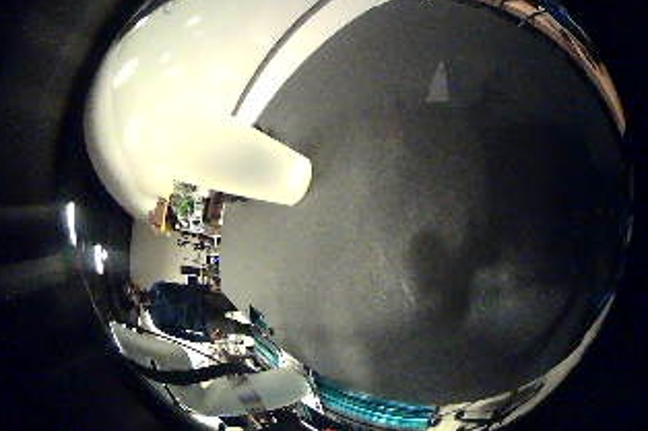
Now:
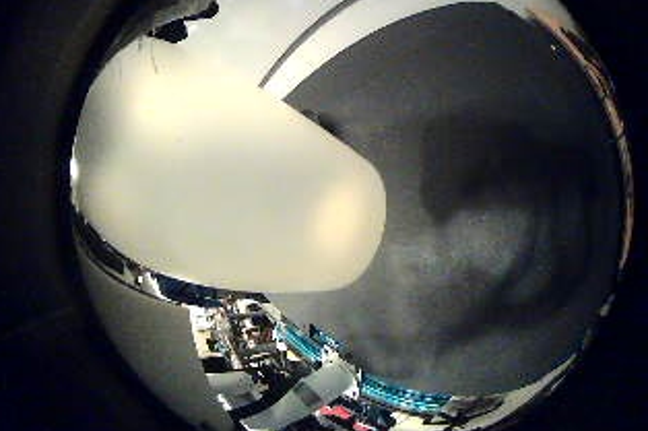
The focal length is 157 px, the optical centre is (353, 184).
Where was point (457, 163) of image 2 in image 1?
[324, 113]
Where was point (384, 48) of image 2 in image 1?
[307, 67]
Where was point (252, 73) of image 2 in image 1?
[221, 108]
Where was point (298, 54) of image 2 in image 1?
[256, 89]
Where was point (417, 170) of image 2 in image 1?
[303, 131]
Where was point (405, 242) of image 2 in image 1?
hidden
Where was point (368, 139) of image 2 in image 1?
[284, 129]
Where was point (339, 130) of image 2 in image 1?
[272, 133]
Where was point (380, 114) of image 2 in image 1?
[293, 110]
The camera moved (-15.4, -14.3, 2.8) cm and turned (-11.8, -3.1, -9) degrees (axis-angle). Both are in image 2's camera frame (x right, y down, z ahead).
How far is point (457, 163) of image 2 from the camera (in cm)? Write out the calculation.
In image 1: (324, 113)
Lens distortion: too large to triangulate
Depth ~ 19.0 cm
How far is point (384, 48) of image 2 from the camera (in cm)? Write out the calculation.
In image 1: (307, 67)
Lens distortion: too large to triangulate
Depth ~ 34.7 cm
